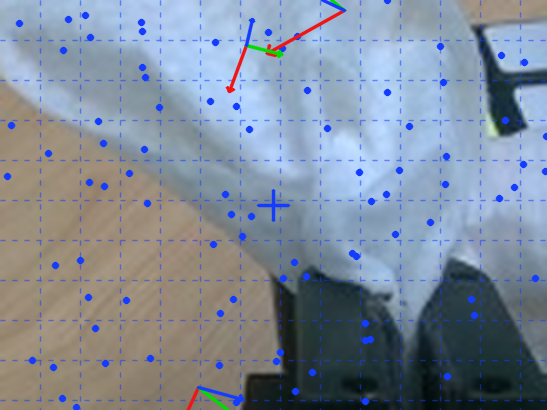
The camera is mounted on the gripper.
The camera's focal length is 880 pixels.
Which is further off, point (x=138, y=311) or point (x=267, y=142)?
My answer is point (x=138, y=311).
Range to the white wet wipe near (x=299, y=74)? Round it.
4 inches or so.
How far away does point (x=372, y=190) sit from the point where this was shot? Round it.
The depth is 4 inches.
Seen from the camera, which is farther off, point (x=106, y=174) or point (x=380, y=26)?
My answer is point (x=106, y=174).
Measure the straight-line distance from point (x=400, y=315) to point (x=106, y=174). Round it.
~8 inches
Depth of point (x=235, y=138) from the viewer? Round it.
It's 4 inches away.
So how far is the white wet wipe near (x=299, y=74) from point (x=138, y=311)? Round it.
About 6 inches apart.
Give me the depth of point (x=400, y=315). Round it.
That's 4 inches.
